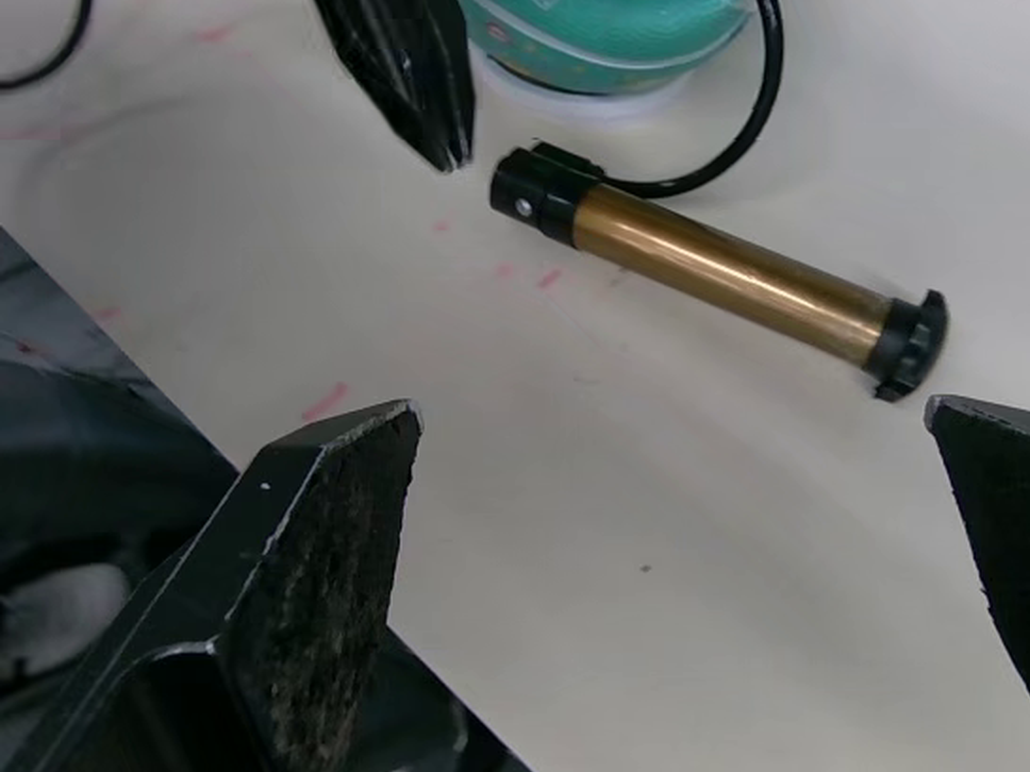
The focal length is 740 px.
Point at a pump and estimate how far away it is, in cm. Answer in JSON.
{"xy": [727, 272], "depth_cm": 28.3}
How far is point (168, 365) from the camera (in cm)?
28.1
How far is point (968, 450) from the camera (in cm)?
9.2
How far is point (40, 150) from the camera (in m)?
0.323
